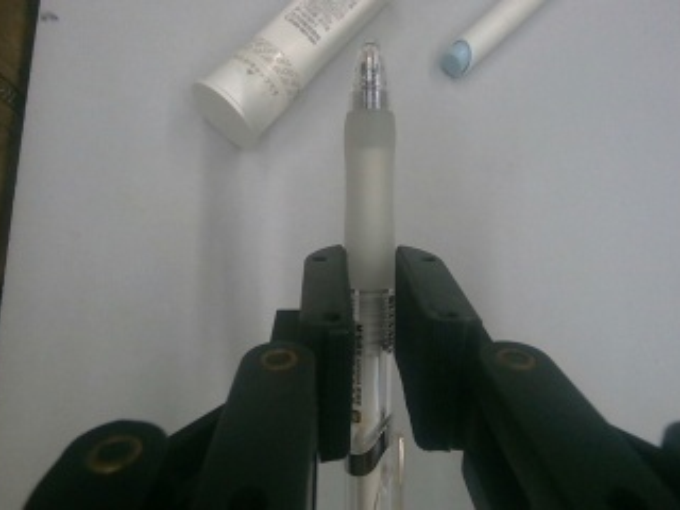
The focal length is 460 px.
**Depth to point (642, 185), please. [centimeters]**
About 20.8 cm from the camera.

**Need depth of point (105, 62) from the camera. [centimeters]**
Somewhere near 15.3 cm.

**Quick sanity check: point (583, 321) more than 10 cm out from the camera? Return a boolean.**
True

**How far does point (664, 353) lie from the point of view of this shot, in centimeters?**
Somewhere near 20.1 cm.

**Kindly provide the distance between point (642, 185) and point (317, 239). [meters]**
Close to 0.150 m.

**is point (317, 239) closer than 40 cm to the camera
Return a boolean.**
True

